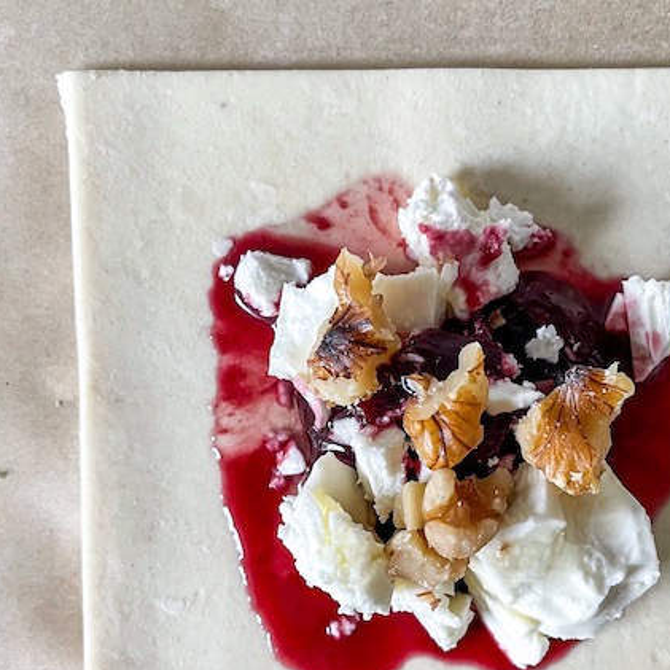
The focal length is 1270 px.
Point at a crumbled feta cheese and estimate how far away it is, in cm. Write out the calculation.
Pixel: (560, 564)
Edge pixels: (487, 624), (637, 502)
Span in pixels = sqrt((637 - 487)^2 + (624 - 502)^2) = 193 px
Actual span: about 3.0 cm
Distance from the camera = focal length * actual span / span in pixels = 1270 * 3.0 / 193 = 19.7 cm
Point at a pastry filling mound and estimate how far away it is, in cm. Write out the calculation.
Pixel: (438, 430)
Edge pixels: (338, 201), (538, 664)
Span in pixels = sqrt((538 - 338)^2 + (664 - 201)^2) = 504 px
Actual span: about 7.9 cm
Distance from the camera = focal length * actual span / span in pixels = 1270 * 7.9 / 504 = 19.9 cm
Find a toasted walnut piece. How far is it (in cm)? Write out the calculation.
Pixel: (352, 336)
Edge pixels: (342, 403), (362, 260)
Span in pixels = sqrt((362 - 342)^2 + (403 - 260)^2) = 144 px
Actual span: about 2.1 cm
Distance from the camera = focal length * actual span / span in pixels = 1270 * 2.1 / 144 = 18.5 cm
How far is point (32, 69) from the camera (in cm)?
21.4
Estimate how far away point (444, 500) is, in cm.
18.5
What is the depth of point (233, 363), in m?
0.210
